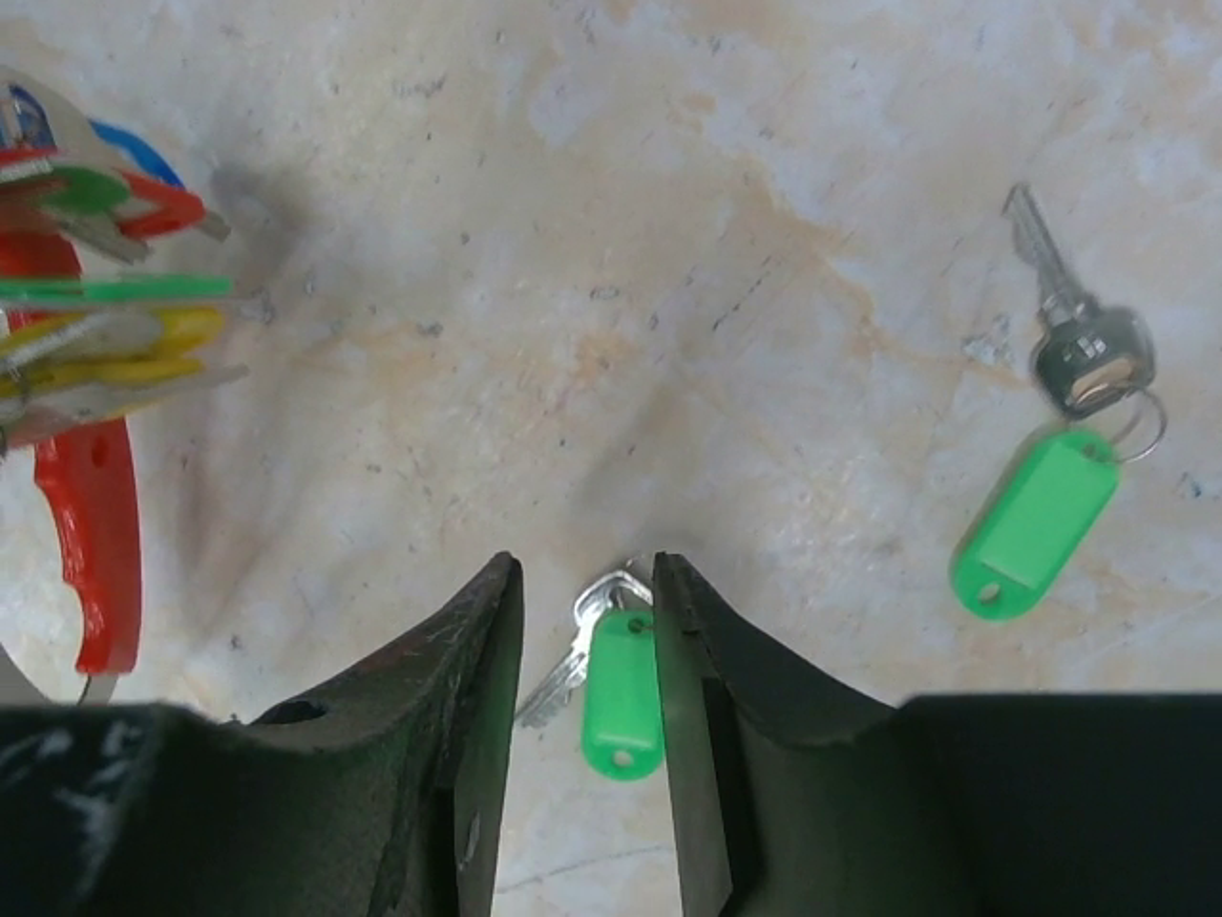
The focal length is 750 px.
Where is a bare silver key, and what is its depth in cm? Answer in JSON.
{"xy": [1093, 358], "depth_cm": 16.6}
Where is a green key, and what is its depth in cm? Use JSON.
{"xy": [1062, 486], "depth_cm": 16.7}
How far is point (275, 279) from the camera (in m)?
0.180
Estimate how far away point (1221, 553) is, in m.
0.172
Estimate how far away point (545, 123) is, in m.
0.167
